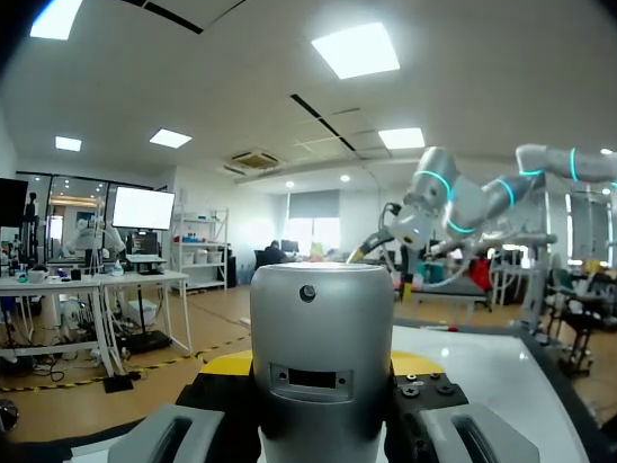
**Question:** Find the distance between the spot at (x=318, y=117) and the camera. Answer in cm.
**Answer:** 279.2 centimetres

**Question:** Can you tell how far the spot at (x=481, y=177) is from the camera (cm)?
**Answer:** 361.9 centimetres

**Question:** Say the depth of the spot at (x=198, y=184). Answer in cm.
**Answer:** 476.9 centimetres

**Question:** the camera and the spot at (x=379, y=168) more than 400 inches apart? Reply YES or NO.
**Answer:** NO

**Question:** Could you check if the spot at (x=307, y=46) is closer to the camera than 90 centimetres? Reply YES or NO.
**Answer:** NO

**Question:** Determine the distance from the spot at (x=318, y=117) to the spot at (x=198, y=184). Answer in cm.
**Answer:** 321.3 centimetres

